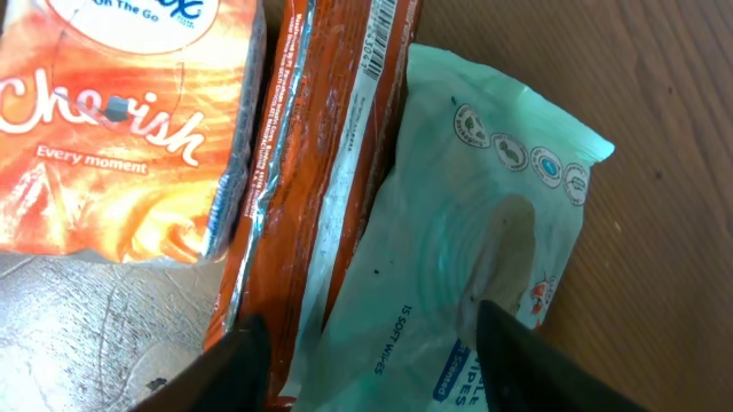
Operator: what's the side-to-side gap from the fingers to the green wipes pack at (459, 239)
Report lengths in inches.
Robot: Right: 1.0 in.
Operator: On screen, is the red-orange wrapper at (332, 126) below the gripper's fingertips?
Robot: Nope.
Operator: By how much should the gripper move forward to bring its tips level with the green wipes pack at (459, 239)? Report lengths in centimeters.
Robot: 1.7 cm.
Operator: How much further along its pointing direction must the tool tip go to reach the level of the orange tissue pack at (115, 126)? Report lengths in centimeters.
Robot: 1.1 cm.
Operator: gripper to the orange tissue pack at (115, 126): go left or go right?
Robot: Left.
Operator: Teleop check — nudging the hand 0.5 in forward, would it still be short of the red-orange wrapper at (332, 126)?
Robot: Yep.
